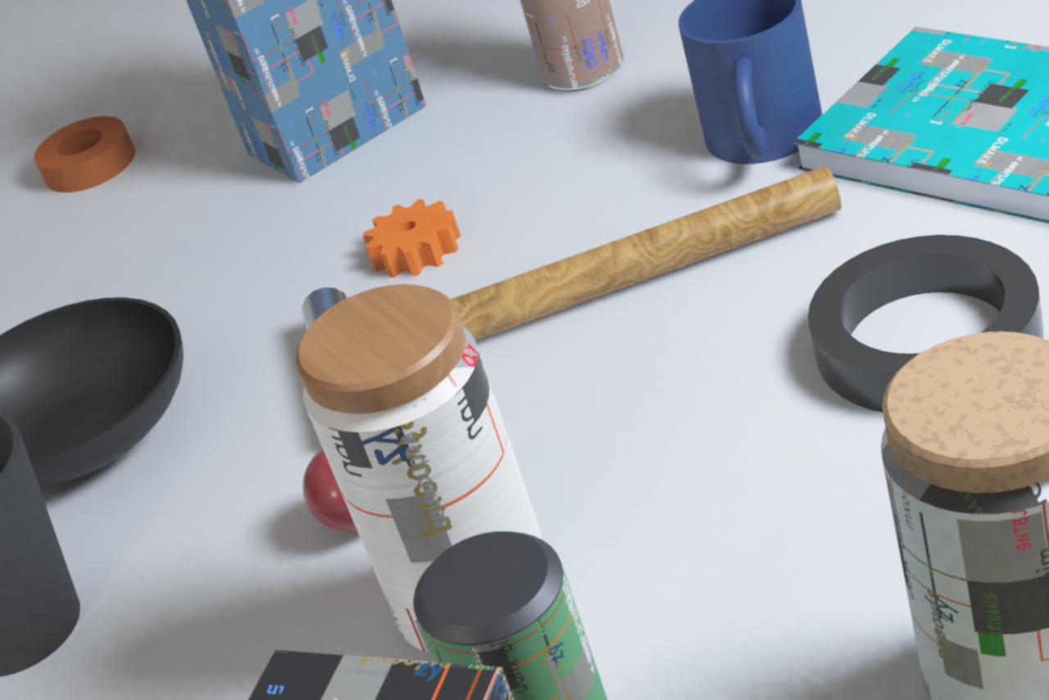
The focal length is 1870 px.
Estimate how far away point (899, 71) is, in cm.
105.0
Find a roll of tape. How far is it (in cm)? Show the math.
Location: (84, 154)
Edges: (42, 174), (128, 133)
Apparent span = sqrt((128 - 42)**2 + (174 - 133)**2) = 95 px
Physical span ~ 6.2 cm
Depth = focal length * physical span / apparent span = 1870 * 6.2 / 95 = 122.0 cm
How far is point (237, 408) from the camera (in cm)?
98.7
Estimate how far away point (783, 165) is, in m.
1.038
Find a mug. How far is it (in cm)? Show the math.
Location: (750, 76)
Edges: (693, 88), (813, 66)
Apparent span = sqrt((813 - 693)**2 + (88 - 66)**2) = 122 px
Physical span ~ 6.7 cm
Depth = focal length * physical span / apparent span = 1870 * 6.7 / 122 = 102.7 cm
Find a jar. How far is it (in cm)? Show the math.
Location: (410, 434)
Edges: (343, 494), (504, 426)
Apparent span = sqrt((504 - 343)**2 + (494 - 426)**2) = 175 px
Physical span ~ 7.1 cm
Depth = focal length * physical span / apparent span = 1870 * 7.1 / 175 = 75.9 cm
